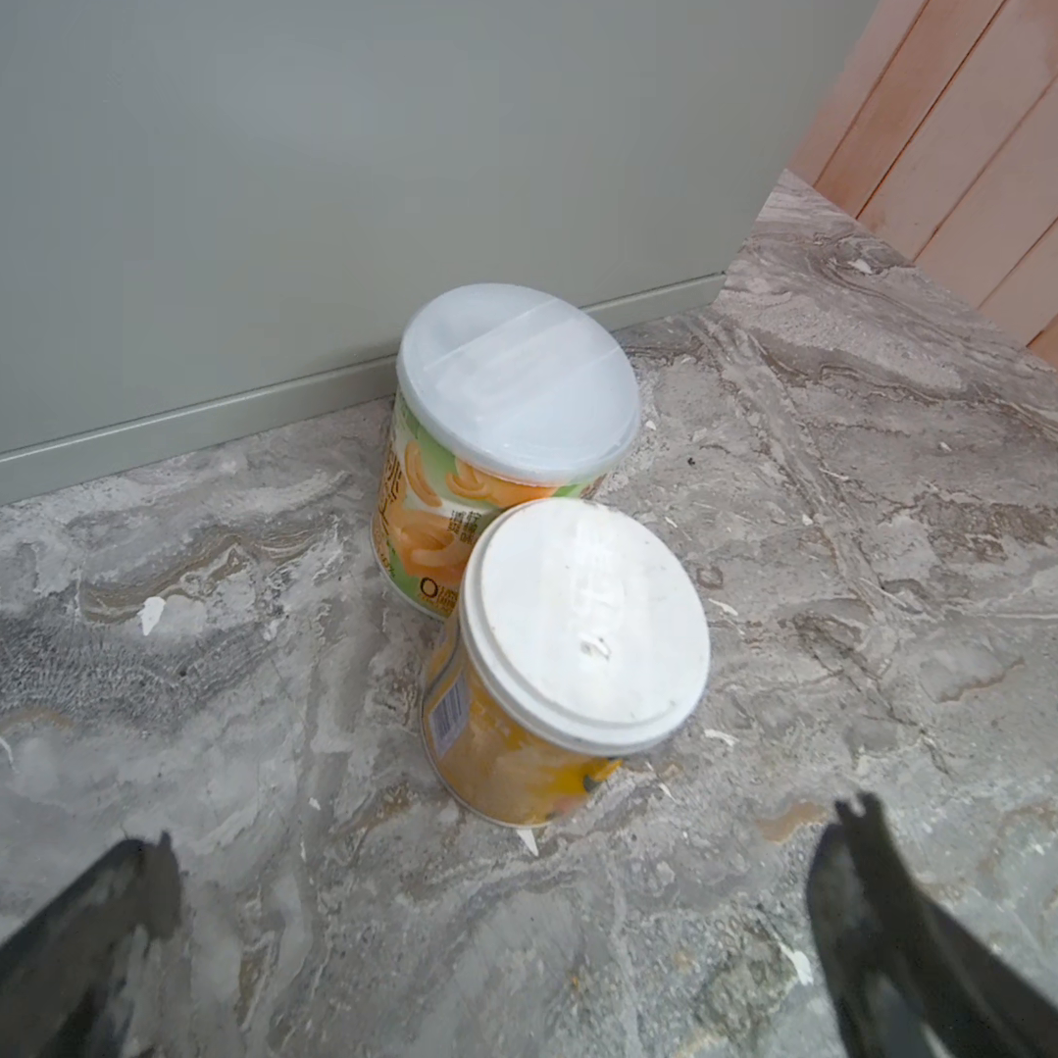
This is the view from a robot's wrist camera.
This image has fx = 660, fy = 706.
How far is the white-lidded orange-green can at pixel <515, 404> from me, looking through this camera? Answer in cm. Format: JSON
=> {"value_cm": 18.7}
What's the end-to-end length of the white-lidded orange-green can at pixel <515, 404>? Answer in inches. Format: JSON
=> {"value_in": 3.8}
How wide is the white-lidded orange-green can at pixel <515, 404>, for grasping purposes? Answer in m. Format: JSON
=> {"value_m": 0.057}
